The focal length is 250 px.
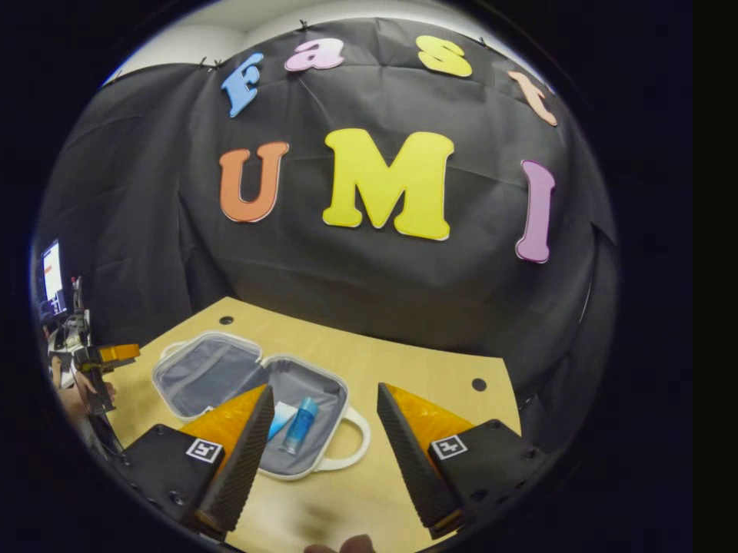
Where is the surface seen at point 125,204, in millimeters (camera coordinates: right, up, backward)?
(-810, 327, -527)

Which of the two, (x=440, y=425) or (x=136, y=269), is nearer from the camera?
(x=440, y=425)

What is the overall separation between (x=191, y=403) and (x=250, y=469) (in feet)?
1.36

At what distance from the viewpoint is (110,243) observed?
535 millimetres

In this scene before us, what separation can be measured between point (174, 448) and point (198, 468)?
1.6 cm

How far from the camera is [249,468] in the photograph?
2.75 inches

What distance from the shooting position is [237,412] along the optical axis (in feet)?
0.32

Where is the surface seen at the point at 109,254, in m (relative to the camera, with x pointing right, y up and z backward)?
(-0.928, 0.133, -0.544)

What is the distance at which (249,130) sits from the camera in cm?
62.2

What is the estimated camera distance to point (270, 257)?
2.531 ft

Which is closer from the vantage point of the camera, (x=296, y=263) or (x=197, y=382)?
(x=197, y=382)

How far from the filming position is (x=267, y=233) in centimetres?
75.4

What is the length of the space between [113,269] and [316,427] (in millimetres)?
940

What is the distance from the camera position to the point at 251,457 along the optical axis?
0.252ft

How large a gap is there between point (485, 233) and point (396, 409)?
64.3cm

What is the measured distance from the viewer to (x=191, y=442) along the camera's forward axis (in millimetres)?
57

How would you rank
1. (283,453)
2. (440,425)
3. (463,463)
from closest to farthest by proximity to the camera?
(463,463)
(440,425)
(283,453)

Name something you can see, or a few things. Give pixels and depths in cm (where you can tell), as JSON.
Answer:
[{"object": "suitcase", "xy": [216, 376], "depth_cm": 41.7}, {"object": "bottle", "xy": [300, 425]}, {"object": "handle", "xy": [350, 445]}, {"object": "table", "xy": [416, 369]}]
